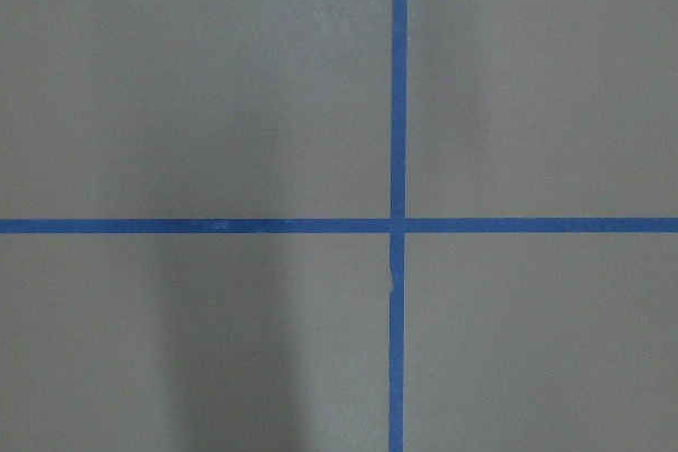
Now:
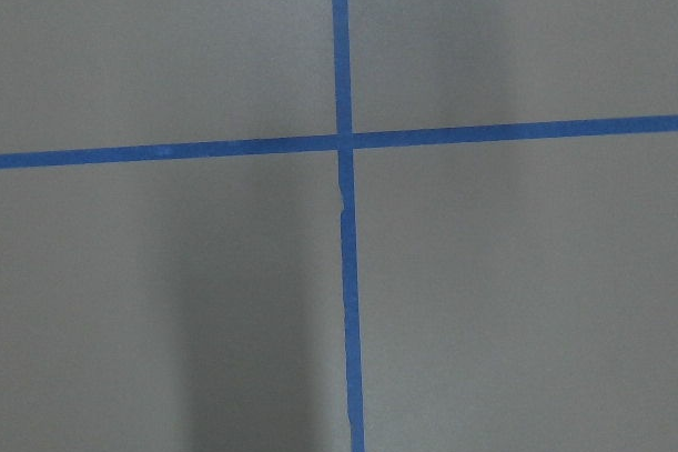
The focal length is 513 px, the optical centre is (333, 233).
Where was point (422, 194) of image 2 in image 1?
[467, 279]
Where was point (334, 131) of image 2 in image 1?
[387, 215]
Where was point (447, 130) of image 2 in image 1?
[494, 220]
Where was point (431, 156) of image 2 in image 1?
[478, 243]
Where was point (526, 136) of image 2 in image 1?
[567, 229]
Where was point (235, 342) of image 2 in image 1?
[284, 410]
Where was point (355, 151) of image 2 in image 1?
[407, 235]
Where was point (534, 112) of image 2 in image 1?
[575, 207]
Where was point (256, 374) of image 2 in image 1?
[303, 441]
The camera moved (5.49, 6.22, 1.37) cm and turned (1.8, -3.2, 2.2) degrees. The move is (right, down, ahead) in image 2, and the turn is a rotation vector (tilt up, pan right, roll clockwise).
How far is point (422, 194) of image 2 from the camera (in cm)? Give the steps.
Same point in image 1: (467, 279)
Lens distortion: small
Without the rotation = (467, 279) rotated by (-1.8, 3.2, -2.2) degrees = (501, 290)
Parallax in y = 290 - 194 = 96 px
Pixels from centre = 290 - 233 = 57 px
Depth = (focal length × move down - pixels from centre × move ahead) / parallax = (513 × 6.22 - 57 × 1.37) / 96 = (3190.86 - 78.09) / 96 = 3112.77 / 96 = 32.4 cm
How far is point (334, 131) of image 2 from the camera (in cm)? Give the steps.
Same point in image 1: (387, 215)
Lens distortion: small
Without the rotation = (387, 215) rotated by (-1.8, 3.2, -2.2) degrees = (416, 228)
Parallax in y = 228 - 131 = 97 px
Pixels from centre = 228 - 233 = -5 px
Depth = (focal length × move down - pixels from centre × move ahead) / parallax = (513 × 6.22 - (-5) × 1.37) / 97 = (3190.86 - (-6.85)) / 97 = 3197.71 / 97 = 33.0 cm
